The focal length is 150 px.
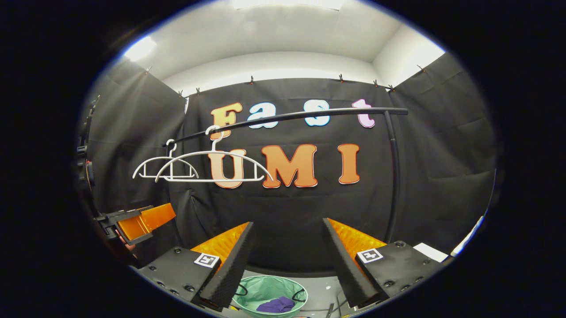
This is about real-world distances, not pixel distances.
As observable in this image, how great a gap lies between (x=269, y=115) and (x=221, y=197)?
0.824 meters

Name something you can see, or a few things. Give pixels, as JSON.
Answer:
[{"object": "green laundry hamper", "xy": [265, 289]}]

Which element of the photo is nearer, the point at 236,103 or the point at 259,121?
the point at 259,121

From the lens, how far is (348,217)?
0.937 meters

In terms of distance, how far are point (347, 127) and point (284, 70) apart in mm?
1231

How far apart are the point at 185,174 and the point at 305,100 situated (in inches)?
47.73

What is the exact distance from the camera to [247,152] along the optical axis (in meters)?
1.018

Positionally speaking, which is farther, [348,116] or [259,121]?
[348,116]

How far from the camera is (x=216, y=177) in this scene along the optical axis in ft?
3.365

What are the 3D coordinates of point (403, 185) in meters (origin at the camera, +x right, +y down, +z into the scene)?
(1.031, 0.227, 0.901)

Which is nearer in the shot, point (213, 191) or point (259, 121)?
point (259, 121)

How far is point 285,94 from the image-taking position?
41.20 inches

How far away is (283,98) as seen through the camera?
3.416 ft

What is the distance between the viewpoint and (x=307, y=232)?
0.946 meters

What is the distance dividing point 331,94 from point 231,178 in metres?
1.122

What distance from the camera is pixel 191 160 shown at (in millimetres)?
986

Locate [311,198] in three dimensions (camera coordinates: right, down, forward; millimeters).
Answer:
(194, 297, 970)

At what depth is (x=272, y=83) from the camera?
107.2 cm
